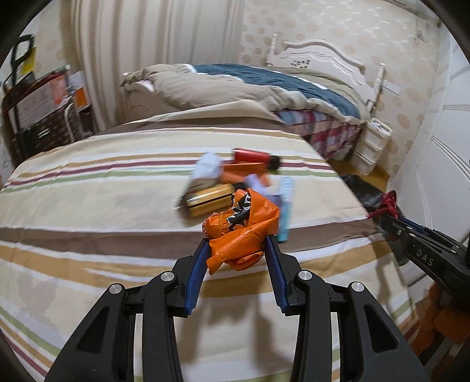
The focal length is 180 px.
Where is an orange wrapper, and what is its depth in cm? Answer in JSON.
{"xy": [237, 232], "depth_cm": 10.5}
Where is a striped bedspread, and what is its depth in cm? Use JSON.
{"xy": [90, 218], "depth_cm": 15.7}
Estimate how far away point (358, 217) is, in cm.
20.7
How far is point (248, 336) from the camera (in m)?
0.107
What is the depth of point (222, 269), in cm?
14.6
